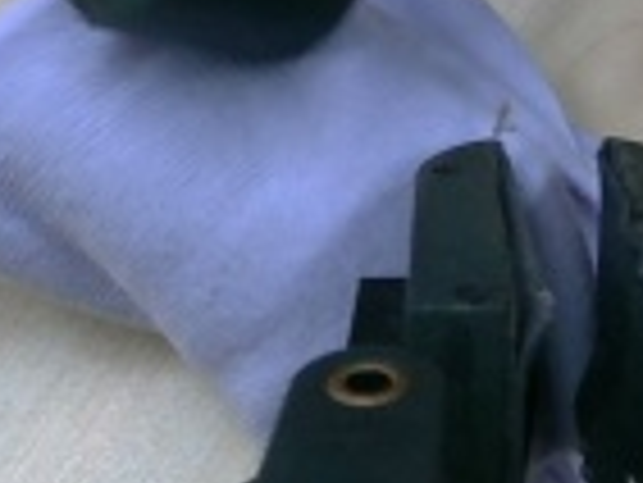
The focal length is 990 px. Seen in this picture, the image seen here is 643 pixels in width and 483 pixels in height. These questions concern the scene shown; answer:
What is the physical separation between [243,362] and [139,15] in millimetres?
35

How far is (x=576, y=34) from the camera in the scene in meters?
0.148

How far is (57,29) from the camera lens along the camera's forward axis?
101 millimetres

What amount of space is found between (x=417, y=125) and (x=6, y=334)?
0.069 metres

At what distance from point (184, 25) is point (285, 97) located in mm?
12

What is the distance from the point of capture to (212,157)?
0.097m

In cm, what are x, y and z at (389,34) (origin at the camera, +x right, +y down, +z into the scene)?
(0.7, -2.1, 10.0)

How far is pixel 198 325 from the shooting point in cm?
10.0

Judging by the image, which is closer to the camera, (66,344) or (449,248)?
(449,248)

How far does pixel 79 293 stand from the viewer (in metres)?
0.129

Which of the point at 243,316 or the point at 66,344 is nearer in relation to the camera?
the point at 243,316

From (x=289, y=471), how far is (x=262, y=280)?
3.8 cm

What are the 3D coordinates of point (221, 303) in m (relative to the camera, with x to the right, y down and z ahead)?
(-0.009, 0.006, 0.098)

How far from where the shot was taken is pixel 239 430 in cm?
13.1

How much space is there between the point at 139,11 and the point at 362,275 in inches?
1.28

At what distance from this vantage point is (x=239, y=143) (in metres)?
0.097

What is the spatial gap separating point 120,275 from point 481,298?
1.72 inches

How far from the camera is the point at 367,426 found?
64mm

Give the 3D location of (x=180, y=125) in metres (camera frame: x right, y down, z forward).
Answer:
(-0.013, -0.011, 0.098)

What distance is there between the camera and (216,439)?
13.1 cm
